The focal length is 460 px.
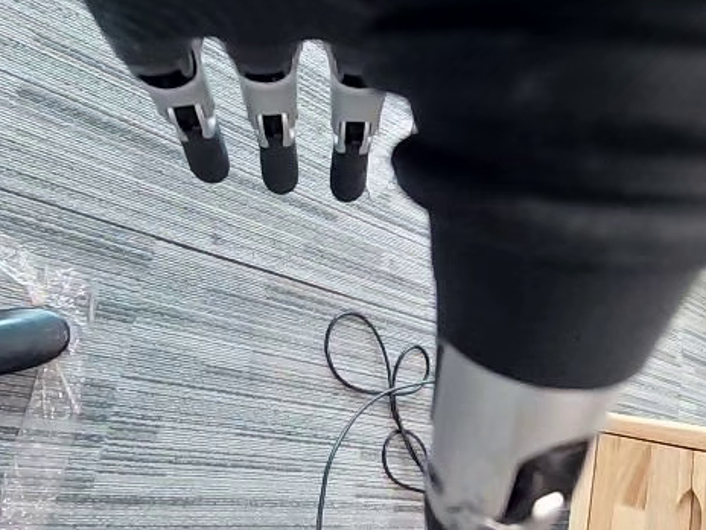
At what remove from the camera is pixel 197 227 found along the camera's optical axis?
0.62m

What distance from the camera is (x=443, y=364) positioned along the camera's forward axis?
0.07m

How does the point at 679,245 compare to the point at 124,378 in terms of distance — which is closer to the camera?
the point at 679,245

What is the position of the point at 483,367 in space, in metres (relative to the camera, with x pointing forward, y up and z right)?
(0.066, -0.015, 0.019)

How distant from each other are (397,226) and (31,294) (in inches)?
21.79

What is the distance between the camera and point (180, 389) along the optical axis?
0.58 meters

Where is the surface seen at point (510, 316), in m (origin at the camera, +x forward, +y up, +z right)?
(0.062, -0.007, 0.021)

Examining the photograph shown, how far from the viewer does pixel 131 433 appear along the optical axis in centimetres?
54.7

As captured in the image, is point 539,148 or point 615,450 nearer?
point 539,148

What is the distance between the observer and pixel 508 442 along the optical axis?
6.6 centimetres

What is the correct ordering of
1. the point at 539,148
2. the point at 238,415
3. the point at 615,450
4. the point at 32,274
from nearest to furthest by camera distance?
the point at 539,148 < the point at 32,274 < the point at 238,415 < the point at 615,450

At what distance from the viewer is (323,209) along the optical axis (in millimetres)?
737

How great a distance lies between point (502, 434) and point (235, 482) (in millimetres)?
639

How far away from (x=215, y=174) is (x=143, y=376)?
45.9 cm

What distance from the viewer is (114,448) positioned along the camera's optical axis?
535 millimetres

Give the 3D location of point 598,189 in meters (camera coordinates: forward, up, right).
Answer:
(0.051, 0.008, 0.026)

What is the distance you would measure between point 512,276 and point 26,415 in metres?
0.61

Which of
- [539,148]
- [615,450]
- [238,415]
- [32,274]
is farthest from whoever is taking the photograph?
[615,450]

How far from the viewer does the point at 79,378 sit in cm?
52.4

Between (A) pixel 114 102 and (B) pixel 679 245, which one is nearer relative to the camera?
(B) pixel 679 245

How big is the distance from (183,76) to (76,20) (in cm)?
59.0

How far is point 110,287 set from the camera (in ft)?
1.82
